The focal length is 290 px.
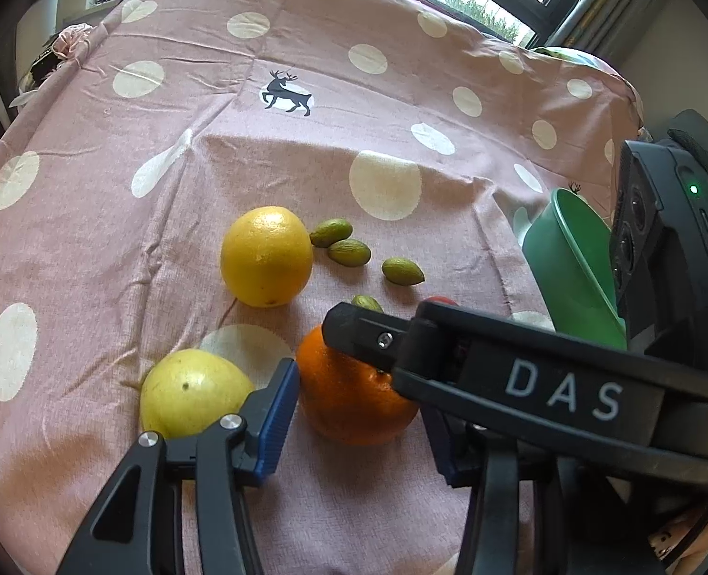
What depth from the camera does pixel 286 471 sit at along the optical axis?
0.392 feet

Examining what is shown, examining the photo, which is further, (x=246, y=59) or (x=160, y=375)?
(x=246, y=59)

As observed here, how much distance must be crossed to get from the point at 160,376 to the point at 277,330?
79mm

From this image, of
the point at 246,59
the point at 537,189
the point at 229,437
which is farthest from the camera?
the point at 537,189

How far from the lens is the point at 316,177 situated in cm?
21.4

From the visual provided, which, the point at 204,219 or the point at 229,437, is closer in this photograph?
the point at 229,437

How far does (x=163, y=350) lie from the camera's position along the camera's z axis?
121mm

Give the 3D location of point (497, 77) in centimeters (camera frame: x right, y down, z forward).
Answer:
(28.8, -43.3, 43.1)

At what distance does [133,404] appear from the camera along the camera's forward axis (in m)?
0.092

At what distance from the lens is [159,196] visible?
0.145 meters

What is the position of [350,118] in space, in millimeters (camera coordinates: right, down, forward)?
(-5, -202, 308)

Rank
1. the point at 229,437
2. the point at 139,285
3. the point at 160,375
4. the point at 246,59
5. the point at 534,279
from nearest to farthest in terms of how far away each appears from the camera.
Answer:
the point at 229,437 < the point at 160,375 < the point at 139,285 < the point at 534,279 < the point at 246,59

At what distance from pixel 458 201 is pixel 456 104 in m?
0.303

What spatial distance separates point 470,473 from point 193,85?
1.339ft

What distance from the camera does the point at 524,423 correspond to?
4.0 cm

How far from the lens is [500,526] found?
0.128 feet

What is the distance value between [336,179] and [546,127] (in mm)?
555

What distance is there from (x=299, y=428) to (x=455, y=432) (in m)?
0.090

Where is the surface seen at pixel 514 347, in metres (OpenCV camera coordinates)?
(0.028, 0.010, 0.045)

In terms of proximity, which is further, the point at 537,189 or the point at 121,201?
the point at 537,189

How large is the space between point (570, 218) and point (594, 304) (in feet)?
0.537

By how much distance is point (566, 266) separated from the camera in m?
0.189

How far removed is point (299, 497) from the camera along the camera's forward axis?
0.110 metres
